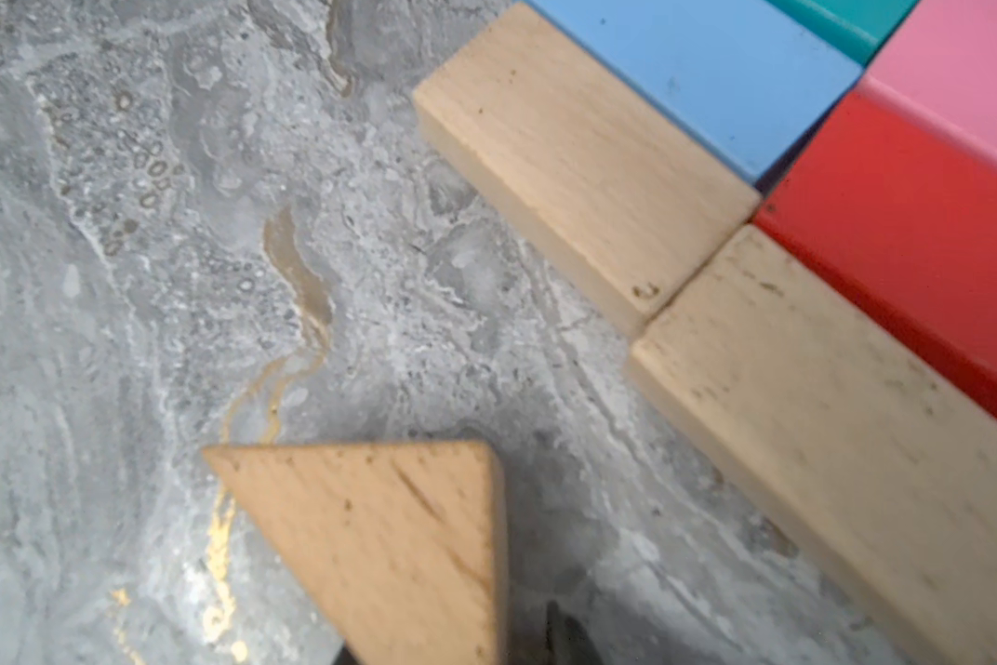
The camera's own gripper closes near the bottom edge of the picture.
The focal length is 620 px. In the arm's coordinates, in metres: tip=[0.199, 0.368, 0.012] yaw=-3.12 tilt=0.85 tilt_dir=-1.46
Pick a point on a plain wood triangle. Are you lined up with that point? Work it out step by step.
Plain wood triangle: at (397, 578)
Spot straight below the gripper: (473, 659)
Error right in the picture ~ -0.008 m
Error up in the picture ~ 0.010 m
Picture right, in the arm's axes = (cos(yaw), sin(yaw)) = (cos(-3.12), sin(-3.12)) = (-1.000, -0.022)
Picture up, in the arm's axes = (-sin(yaw), cos(yaw)) = (0.022, -1.000)
Move = error right * picture right + error up * picture up = -0.008 * (-1.000, -0.022) + 0.010 * (0.022, -1.000) = (0.008, -0.010) m
Goal = tip + move = (0.199, 0.368) + (0.008, -0.010) = (0.207, 0.358) m
Length of the move = sqrt(0.008**2 + (-0.010)**2) = 0.013 m
Lined up (within 0.02 m)? 0.013 < 0.02, so yes
